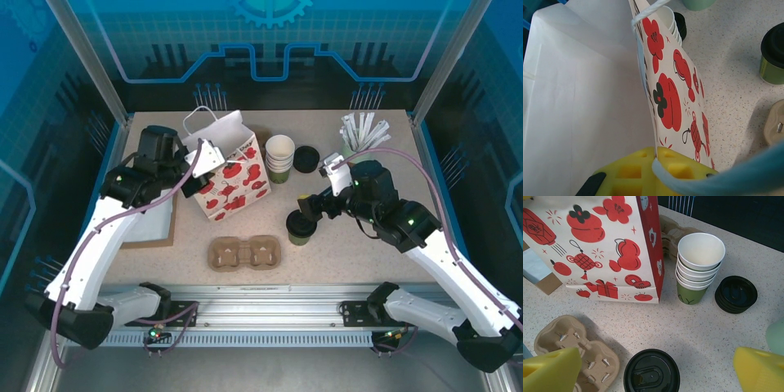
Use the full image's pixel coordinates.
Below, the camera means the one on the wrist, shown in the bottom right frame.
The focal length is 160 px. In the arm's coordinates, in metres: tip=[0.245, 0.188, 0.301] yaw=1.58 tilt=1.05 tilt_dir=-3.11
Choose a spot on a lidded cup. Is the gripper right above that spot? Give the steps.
Lidded cup: pixel (652, 372)
Going straight down, the gripper lands at: (661, 383)
Gap right in the image ≈ -0.014 m
Gap up in the image ≈ 0.015 m
Image right, in the arm's axes = (cos(yaw), sin(yaw)) = (cos(1.58), sin(1.58)) = (-0.009, 1.000)
Image up, in the arm's axes = (-sin(yaw), cos(yaw)) = (-1.000, -0.009)
Move = gap right × image right + gap up × image up = -0.014 × (-0.009, 1.000) + 0.015 × (-1.000, -0.009) = (-0.015, -0.014) m
Target = tip + move = (0.245, 0.188) + (-0.015, -0.014) = (0.230, 0.174) m
Distance to move = √((-0.015)² + (-0.014)²) = 0.021 m
Lined up (within 0.02 m)? 0.021 ≥ 0.02, so no
